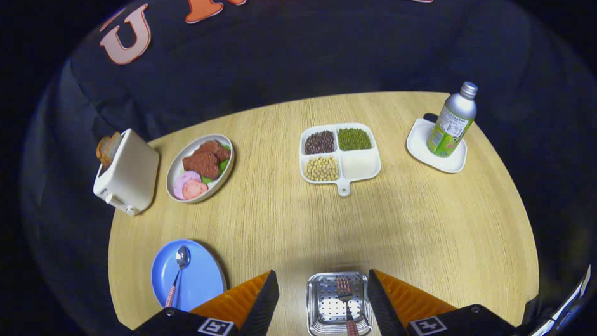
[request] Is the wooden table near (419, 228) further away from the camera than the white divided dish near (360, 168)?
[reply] no
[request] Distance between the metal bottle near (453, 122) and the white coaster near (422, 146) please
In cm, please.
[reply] about 11.2 centimeters
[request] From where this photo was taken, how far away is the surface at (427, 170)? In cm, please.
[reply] about 34.1 centimeters
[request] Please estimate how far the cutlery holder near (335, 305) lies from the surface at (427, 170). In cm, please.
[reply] about 31.6 centimeters
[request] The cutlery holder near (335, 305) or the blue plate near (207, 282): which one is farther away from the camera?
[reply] the blue plate
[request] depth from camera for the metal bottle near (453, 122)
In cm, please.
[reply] about 26.3 centimeters
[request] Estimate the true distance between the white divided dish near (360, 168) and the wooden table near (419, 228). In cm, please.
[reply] about 16.4 centimeters
